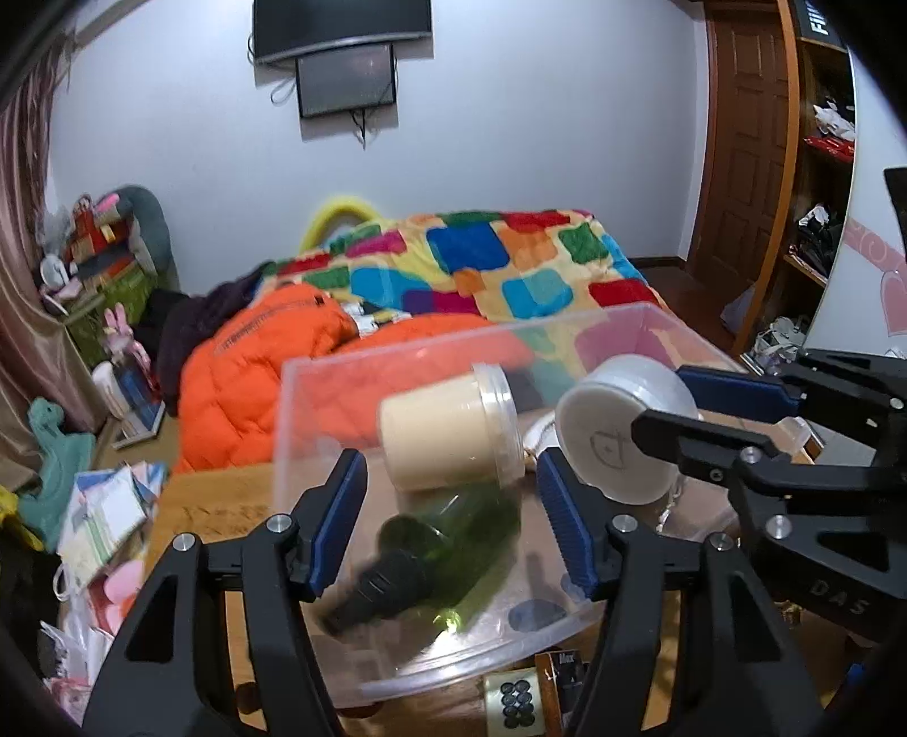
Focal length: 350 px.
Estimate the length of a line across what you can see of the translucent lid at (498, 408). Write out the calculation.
Real span ≈ 5.9 cm
Opposite edges: (489, 365), (515, 480)
Span in pixels = sqrt((515 - 489)^2 + (480 - 365)^2) = 118 px
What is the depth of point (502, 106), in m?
1.261
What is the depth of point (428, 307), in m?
0.656
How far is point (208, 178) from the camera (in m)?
1.093
